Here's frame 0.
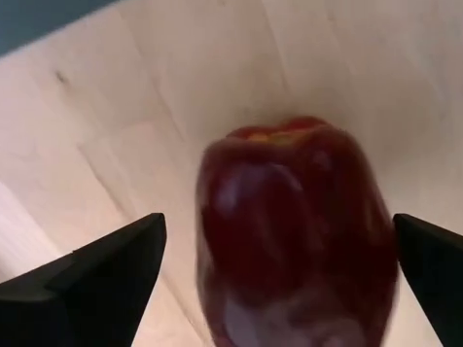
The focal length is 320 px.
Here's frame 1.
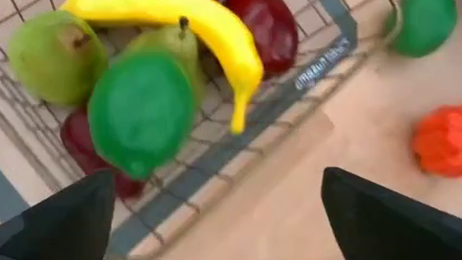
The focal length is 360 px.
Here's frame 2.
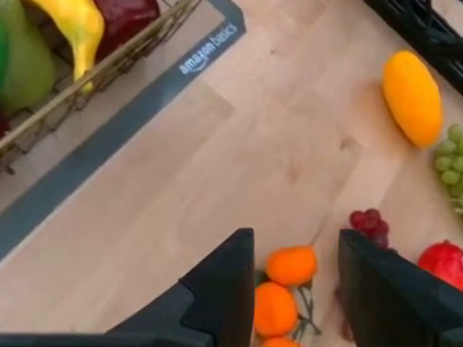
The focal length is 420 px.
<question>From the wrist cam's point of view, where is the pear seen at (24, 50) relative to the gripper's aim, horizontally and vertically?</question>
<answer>Left 17.3 cm and up 4.0 cm</answer>
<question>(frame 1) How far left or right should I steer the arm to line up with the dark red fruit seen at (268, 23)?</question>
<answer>Right 6.0 cm</answer>
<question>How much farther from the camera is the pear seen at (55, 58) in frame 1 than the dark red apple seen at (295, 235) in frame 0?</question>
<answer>16.8 cm</answer>
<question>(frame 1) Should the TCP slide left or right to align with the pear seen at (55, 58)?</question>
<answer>Left</answer>
